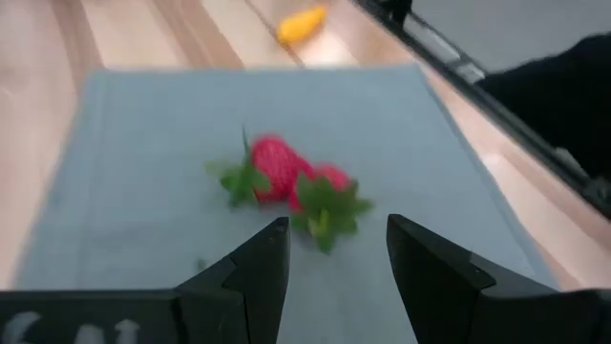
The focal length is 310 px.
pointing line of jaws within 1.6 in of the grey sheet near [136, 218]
Nope

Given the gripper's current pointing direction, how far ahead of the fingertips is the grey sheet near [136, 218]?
Approximately 3.6 cm

